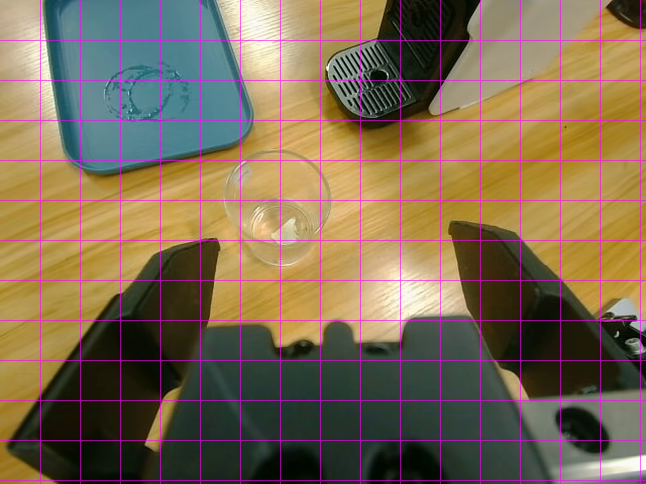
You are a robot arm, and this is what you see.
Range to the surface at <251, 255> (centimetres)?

27.4 cm

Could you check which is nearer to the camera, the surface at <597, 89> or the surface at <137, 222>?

The surface at <137, 222>

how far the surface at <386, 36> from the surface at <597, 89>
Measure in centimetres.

31.2 cm

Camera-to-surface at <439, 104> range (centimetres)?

31.4 cm

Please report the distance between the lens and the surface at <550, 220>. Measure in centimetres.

33.1 cm

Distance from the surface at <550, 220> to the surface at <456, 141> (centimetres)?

13.6 cm

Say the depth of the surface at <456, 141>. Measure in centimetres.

33.4 cm

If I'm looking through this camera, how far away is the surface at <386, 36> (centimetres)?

29.9 cm

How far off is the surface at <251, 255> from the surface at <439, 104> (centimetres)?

24.9 cm

